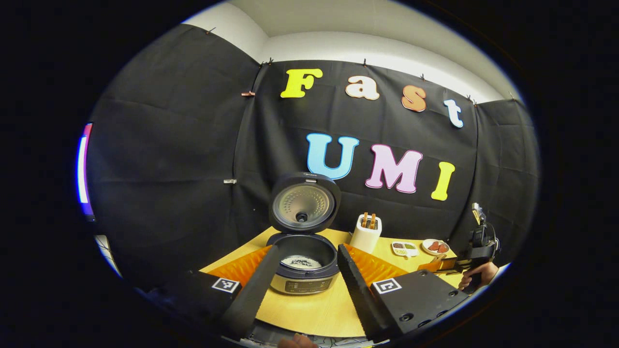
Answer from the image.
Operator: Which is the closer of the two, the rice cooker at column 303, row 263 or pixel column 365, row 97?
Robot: The rice cooker at column 303, row 263 is nearer the lens.
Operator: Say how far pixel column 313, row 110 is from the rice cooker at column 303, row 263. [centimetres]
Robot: About 102.1 centimetres, straight-line.
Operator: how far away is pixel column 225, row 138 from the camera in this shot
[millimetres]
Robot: Estimated at 915 millimetres.
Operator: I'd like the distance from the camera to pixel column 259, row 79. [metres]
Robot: Depth: 1.027 metres.
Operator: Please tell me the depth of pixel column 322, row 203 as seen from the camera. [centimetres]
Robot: I'd estimate 52.9 centimetres.
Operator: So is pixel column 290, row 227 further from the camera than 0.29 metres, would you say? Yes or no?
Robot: yes
